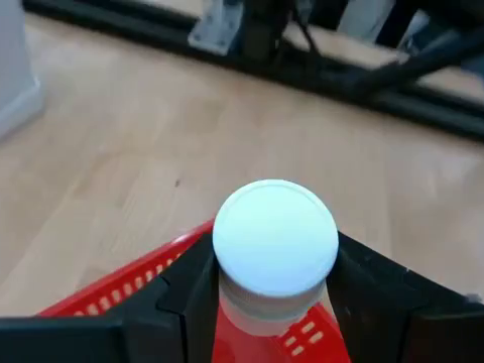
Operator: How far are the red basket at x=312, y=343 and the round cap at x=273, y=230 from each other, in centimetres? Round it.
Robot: They're about 14 centimetres apart.
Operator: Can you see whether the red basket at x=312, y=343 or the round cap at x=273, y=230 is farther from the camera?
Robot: It's the red basket.
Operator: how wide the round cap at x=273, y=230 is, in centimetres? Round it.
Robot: roughly 3 centimetres
